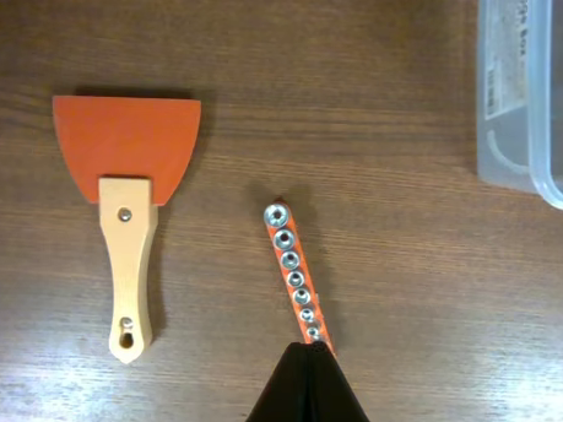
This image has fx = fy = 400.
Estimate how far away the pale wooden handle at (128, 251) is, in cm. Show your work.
True size: about 12.5 cm
Endpoints: (126, 178), (133, 358)
Apparent size = sqrt((133 - 126)^2 + (358 - 178)^2) = 180 px
Distance = focal length * true size / apparent size = 400 * 12.5 / 180 = 27.8 cm
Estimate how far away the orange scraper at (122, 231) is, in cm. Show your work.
True size: about 17.7 cm
Endpoints: (118, 357), (127, 98)
Apparent size = sqrt((127 - 118)^2 + (357 - 98)^2) = 259 px
Distance = focal length * true size / apparent size = 400 * 17.7 / 259 = 27.3 cm
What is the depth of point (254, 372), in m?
0.293
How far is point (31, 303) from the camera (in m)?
0.291
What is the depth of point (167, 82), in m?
0.273
